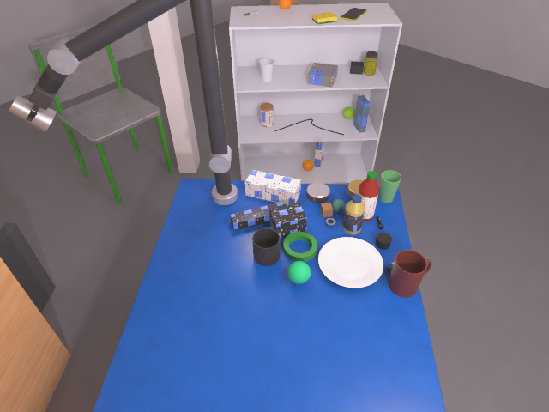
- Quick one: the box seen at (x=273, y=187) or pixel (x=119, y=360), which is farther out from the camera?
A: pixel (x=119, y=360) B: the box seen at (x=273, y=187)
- B
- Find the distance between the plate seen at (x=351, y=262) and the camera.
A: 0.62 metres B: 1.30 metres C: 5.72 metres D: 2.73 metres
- B
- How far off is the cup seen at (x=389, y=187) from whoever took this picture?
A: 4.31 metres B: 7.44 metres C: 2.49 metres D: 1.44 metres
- D
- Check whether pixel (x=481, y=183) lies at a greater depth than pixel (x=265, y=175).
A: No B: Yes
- B
